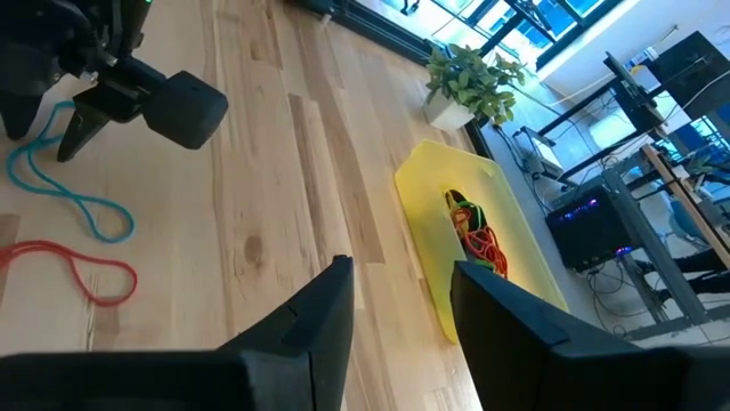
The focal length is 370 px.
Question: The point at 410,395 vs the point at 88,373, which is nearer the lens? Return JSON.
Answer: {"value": "point at 88,373"}

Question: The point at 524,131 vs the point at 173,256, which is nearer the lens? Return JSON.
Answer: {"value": "point at 173,256"}

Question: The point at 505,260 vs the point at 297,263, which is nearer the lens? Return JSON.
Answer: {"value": "point at 297,263"}

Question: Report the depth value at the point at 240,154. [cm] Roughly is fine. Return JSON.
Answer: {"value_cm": 37}

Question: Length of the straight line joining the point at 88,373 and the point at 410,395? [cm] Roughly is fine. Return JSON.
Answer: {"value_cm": 36}

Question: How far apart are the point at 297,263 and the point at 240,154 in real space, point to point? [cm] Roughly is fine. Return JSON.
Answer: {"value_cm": 12}

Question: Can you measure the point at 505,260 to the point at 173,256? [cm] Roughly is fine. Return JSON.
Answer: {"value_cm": 43}

